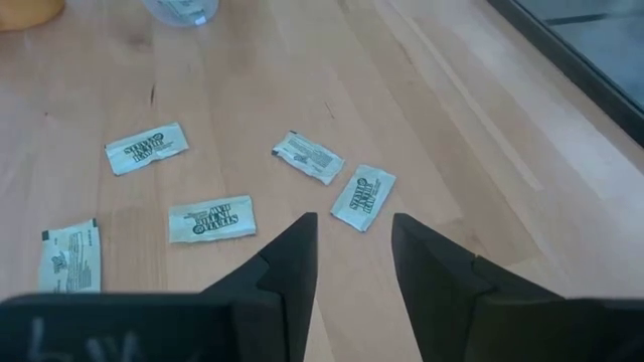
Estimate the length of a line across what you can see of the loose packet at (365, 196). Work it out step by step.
True size ≈ 3.4 cm
Edges: (346, 185), (381, 206)
Apparent size = √((381 - 346)² + (206 - 185)²) = 41 px
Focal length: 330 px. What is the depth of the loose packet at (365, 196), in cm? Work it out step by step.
Distance from the camera = focal length · true size / apparent size = 330 · 3.4 / 41 = 27.4 cm
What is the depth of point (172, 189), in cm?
25.4
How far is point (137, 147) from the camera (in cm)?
27.6
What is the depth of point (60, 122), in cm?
28.4
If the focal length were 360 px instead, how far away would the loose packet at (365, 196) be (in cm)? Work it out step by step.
Distance from the camera = focal length · true size / apparent size = 360 · 3.4 / 41 = 29.9 cm
